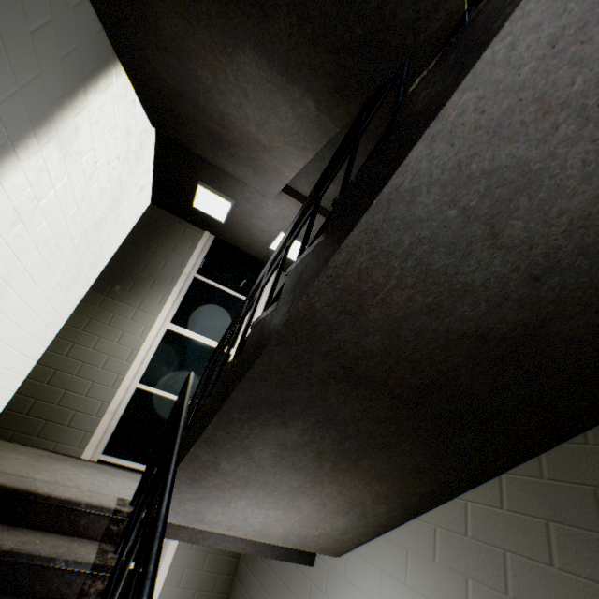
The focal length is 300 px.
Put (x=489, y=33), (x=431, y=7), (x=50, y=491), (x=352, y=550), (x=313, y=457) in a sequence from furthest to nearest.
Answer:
(x=352, y=550)
(x=50, y=491)
(x=313, y=457)
(x=431, y=7)
(x=489, y=33)

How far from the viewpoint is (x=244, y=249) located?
16.4 ft

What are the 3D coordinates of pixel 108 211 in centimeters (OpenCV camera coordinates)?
(-208, -96, 325)

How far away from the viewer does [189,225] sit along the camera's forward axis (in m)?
4.76

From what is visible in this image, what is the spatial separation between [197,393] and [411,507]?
5.64 feet

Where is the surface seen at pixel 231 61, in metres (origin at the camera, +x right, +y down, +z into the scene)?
(-0.36, -1.26, 1.59)

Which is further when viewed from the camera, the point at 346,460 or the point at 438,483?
the point at 438,483

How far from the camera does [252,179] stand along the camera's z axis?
3.36 meters

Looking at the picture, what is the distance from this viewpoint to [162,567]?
3244 millimetres

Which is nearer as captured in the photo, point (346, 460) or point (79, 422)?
point (346, 460)

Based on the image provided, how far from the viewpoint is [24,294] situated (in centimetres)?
246

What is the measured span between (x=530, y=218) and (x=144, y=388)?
4.28 metres

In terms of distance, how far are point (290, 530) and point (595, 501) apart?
65.2 inches

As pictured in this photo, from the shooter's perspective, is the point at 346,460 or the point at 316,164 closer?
the point at 346,460

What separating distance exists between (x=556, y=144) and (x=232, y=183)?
3.62 m

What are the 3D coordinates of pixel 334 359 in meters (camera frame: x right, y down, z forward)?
(0.13, 0.22, 1.11)

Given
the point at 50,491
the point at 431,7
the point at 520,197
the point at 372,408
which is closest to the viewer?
the point at 520,197

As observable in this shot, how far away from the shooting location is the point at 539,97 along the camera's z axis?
0.66 m

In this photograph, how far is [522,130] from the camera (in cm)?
69

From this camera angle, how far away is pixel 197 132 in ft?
9.15

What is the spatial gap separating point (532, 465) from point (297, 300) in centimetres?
152

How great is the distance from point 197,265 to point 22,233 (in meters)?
2.70

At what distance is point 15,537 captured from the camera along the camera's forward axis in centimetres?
155
